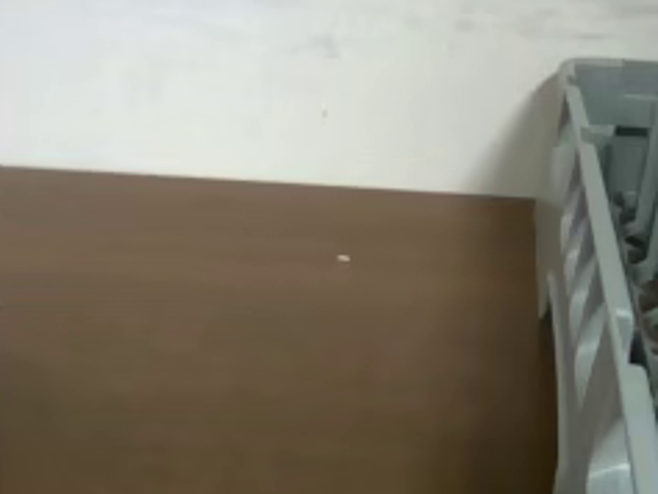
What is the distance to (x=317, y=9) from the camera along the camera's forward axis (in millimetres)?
581

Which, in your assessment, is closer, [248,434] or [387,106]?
[248,434]

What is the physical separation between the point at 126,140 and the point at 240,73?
0.313ft

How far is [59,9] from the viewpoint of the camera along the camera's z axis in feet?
1.986

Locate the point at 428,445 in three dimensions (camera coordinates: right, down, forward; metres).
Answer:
(0.044, 0.086, 0.384)

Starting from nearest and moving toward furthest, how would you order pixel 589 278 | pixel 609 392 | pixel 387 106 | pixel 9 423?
pixel 609 392 < pixel 589 278 < pixel 9 423 < pixel 387 106

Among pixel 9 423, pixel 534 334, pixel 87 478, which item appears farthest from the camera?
pixel 534 334

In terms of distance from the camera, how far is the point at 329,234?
0.567 m

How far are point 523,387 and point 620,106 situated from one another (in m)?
0.221

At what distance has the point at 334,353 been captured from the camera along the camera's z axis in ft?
1.470

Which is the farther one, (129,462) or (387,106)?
(387,106)

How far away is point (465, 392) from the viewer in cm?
41.7

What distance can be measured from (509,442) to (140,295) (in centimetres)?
22.2

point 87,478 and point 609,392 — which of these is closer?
point 609,392

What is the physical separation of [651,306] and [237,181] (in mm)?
302

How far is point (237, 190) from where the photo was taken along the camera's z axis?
62.9 cm

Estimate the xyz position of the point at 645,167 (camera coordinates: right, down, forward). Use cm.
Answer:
(18.8, -4.7, 51.6)

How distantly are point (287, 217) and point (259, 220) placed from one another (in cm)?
1.8

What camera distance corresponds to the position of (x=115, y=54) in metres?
0.613

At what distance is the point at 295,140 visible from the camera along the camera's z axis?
0.623 meters

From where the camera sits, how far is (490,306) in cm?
48.8

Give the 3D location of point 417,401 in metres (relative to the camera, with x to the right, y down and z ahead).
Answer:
(0.042, 0.071, 0.411)

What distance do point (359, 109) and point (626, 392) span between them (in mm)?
394
